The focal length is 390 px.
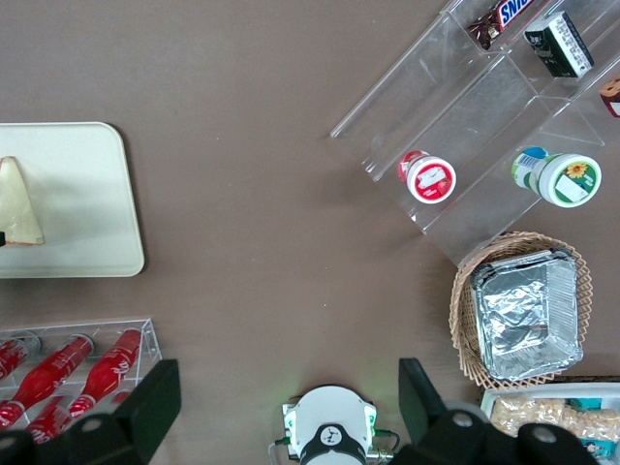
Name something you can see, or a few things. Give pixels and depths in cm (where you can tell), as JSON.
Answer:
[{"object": "sandwich", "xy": [20, 202]}, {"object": "tray", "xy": [86, 193], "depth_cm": 61.6}]

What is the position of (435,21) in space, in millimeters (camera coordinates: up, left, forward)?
(288, -165, 536)

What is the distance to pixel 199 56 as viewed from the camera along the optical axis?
1.811 ft

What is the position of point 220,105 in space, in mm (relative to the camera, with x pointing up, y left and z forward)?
(186, 142, 573)

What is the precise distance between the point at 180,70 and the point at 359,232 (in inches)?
14.40

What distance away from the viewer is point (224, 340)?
71.0cm

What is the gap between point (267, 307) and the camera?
0.687m

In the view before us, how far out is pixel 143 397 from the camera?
4.65 inches

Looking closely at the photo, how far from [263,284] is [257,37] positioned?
1.275 ft

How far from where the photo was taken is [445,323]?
702 mm

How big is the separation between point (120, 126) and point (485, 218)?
0.559 metres

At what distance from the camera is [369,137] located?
0.590 metres

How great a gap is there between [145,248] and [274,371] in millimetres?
328

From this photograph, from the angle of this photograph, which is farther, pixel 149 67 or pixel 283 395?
pixel 283 395

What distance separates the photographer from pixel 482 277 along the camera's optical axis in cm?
58.2

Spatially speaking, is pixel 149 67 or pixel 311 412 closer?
pixel 149 67

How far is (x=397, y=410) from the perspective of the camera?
2.654 feet

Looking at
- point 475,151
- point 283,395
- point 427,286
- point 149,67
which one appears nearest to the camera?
point 149,67
